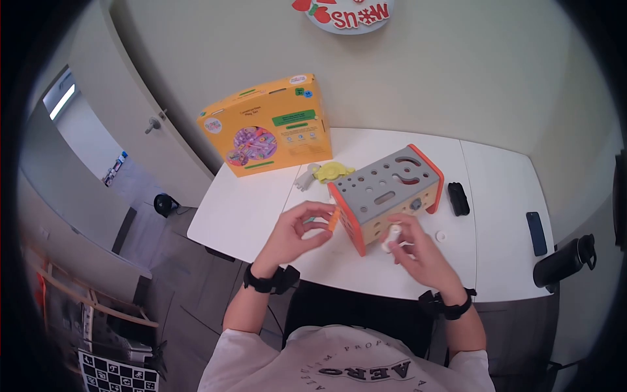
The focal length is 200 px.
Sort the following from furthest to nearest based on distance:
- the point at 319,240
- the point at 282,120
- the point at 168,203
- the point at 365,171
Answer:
the point at 168,203 → the point at 282,120 → the point at 365,171 → the point at 319,240

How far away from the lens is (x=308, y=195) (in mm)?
671

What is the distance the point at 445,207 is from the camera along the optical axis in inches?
20.40

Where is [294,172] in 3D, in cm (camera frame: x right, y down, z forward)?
(-10.4, -10.1, 72.6)

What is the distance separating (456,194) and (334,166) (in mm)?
403

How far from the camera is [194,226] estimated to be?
680 mm

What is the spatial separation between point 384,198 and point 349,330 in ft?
1.204

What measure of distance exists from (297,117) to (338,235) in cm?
35.6

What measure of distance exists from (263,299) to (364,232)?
0.839 feet

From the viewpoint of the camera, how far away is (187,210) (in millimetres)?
1817

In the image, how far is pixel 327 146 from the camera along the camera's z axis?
2.156 feet

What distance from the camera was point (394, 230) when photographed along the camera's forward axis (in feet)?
1.010

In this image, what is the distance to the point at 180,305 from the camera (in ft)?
3.834

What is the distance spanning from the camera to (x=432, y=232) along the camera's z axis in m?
0.491

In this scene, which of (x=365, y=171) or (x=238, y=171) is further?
(x=238, y=171)

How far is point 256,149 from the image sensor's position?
0.658m

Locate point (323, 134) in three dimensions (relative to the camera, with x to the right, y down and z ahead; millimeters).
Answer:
(2, -205, 610)

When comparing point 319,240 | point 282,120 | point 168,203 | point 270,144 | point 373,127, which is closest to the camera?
point 319,240

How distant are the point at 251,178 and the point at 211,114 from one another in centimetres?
30.0

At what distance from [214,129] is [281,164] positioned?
28.2 cm

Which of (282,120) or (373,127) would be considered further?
(373,127)

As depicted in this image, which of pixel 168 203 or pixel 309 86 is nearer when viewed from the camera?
pixel 309 86

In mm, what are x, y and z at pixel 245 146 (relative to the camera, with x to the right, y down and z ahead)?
(-268, -185, 642)
